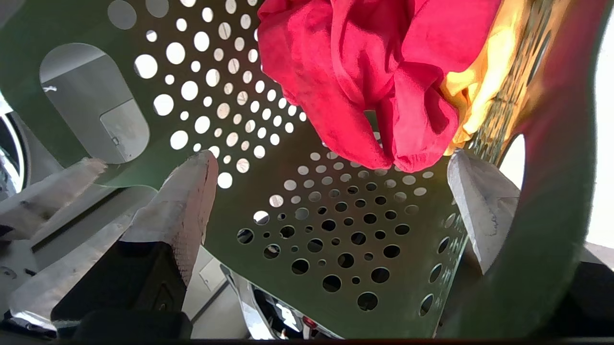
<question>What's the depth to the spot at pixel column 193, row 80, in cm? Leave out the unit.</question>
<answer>29.9</answer>
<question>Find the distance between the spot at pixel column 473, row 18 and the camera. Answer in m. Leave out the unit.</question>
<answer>0.200</answer>
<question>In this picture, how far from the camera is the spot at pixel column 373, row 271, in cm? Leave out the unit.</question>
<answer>31.5</answer>
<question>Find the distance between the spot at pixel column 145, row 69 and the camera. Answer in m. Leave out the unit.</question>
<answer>0.259</answer>
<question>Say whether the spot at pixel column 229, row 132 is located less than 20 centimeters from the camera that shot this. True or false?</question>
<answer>False</answer>
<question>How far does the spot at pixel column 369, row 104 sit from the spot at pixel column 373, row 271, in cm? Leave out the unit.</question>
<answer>17.0</answer>
